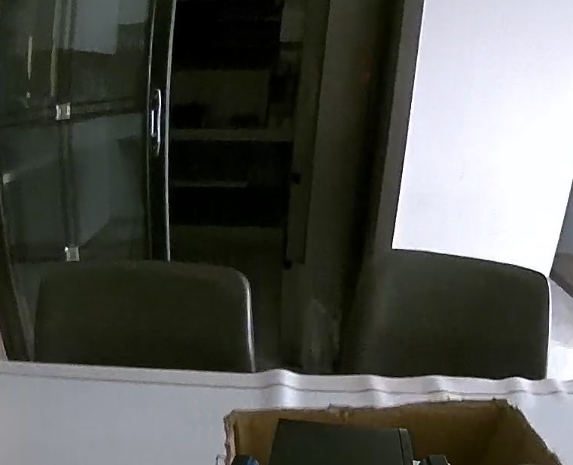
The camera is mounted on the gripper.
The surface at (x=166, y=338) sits 658 mm from the camera.
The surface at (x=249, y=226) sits 3184 mm from the camera.
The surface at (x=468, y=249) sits 1444 mm from the camera.
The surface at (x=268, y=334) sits 2062 mm from the camera.
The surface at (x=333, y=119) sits 1535 mm from the camera.
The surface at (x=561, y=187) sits 1373 mm from the camera.
